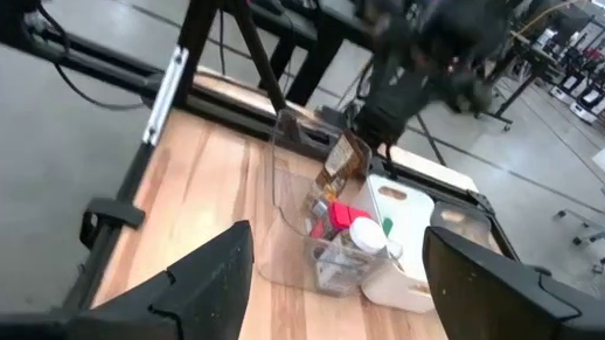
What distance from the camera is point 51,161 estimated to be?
1.502 m

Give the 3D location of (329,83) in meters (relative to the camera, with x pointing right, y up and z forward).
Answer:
(0.217, 0.680, 3.014)

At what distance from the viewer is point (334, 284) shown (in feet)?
1.592

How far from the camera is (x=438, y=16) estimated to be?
1.302 feet

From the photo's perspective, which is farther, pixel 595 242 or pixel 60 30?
pixel 595 242

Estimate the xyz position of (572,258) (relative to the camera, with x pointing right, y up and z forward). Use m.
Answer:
(2.171, -0.713, 3.000)

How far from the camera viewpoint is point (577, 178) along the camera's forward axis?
474.6 cm

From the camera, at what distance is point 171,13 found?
291.2 cm

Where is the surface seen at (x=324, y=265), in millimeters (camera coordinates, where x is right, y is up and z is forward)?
(26, -115, 455)

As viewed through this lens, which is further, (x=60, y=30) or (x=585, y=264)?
(x=585, y=264)

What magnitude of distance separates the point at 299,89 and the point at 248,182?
67.6 centimetres

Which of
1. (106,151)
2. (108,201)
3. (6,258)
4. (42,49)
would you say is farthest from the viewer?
(106,151)

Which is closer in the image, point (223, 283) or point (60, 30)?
point (223, 283)

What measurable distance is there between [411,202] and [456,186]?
0.284m

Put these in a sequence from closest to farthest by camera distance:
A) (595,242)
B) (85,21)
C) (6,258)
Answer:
(6,258) < (85,21) < (595,242)

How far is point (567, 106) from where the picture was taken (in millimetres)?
5241

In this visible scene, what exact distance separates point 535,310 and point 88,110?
80.60 inches

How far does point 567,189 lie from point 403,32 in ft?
15.755

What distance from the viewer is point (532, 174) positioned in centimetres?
405.6

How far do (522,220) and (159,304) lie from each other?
11.733ft

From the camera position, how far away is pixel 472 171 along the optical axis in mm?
3375

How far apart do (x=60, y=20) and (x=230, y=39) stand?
113.1cm

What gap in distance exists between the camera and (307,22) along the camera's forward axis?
1113 millimetres
